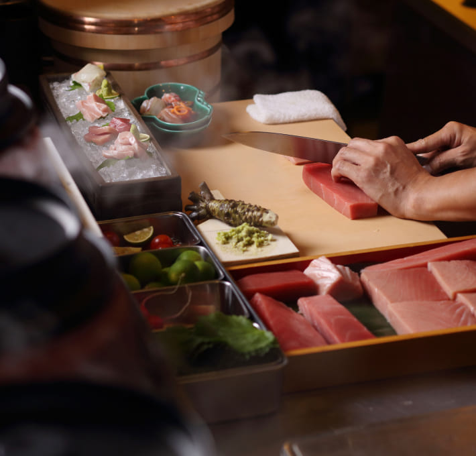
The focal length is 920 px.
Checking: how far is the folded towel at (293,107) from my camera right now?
60.2 inches.
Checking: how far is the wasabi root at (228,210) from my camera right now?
47.3 inches.
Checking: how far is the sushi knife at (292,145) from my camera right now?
53.2 inches.
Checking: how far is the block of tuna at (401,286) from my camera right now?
43.0 inches.
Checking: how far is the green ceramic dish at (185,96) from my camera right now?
59.0 inches.
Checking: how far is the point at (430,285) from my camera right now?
43.6 inches.
